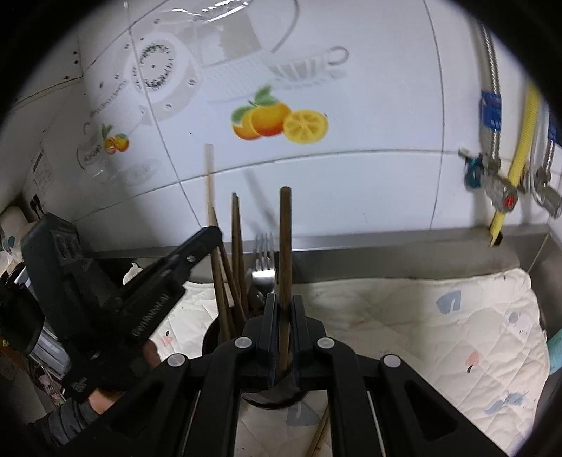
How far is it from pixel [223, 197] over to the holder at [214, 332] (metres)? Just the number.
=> 0.167
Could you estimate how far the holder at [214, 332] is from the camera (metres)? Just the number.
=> 0.213
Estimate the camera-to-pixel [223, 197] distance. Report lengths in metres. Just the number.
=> 0.268
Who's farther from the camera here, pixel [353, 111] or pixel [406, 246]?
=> pixel [406, 246]
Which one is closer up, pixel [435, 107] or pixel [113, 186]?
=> pixel [435, 107]
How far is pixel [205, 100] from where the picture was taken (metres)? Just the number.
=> 0.185
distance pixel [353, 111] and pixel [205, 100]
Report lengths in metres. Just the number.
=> 0.155
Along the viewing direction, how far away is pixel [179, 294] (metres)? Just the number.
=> 0.123
